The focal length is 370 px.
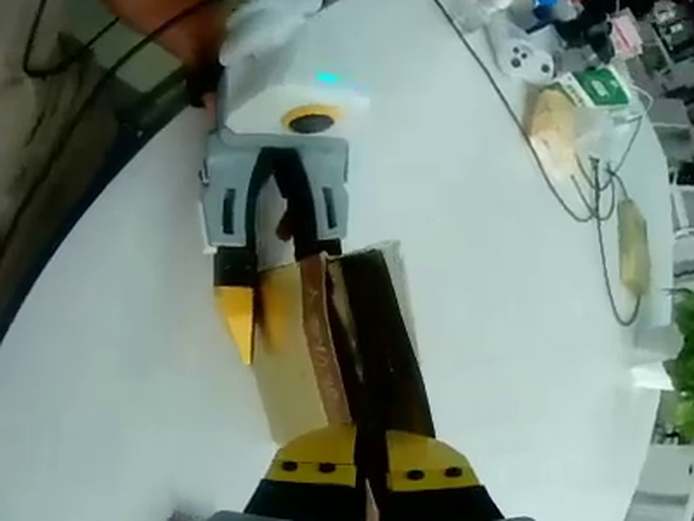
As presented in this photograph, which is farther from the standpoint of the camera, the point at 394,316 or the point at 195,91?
the point at 195,91

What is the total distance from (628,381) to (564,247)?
1.302ft

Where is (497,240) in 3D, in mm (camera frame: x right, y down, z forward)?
(174, -23, 404)

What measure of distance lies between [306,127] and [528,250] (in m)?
0.364

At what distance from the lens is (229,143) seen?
0.192 meters

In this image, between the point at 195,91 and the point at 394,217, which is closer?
the point at 195,91

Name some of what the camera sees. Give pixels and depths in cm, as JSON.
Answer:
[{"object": "box", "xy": [379, 327], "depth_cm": 11.7}]

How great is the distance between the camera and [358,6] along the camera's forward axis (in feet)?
1.171

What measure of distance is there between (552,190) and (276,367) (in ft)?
1.585

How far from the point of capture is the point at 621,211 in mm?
625

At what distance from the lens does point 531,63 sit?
1.508 feet

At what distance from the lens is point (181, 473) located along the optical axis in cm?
21.4

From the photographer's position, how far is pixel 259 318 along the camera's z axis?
0.212 m

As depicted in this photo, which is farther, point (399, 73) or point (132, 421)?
point (399, 73)

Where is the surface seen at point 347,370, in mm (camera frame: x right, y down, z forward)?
(0, 37, 121)

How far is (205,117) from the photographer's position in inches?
10.28

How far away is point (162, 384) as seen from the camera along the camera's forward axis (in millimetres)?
222

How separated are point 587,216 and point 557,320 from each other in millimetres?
224
